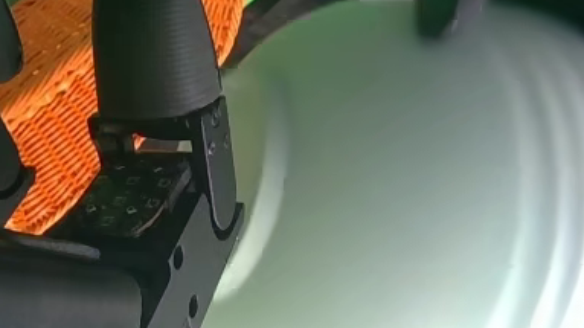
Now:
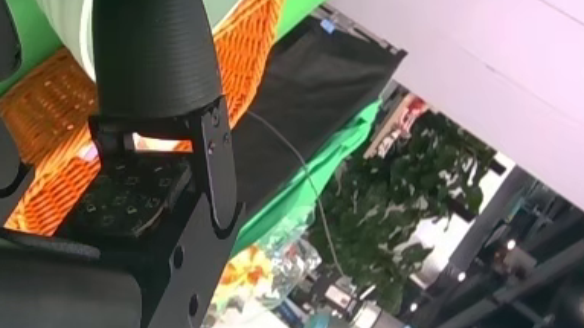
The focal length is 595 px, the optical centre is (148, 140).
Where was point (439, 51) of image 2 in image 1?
hidden
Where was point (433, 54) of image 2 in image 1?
hidden
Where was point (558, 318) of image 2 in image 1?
hidden
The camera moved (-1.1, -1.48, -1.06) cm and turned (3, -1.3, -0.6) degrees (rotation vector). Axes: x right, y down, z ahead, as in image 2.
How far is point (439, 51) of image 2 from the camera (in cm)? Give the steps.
Match in image 1: hidden, so can't triangulate
Depth by eye ≈ 247.3 cm
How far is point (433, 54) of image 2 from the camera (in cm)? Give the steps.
Match in image 1: hidden, so can't triangulate
Depth by eye ≈ 249.8 cm
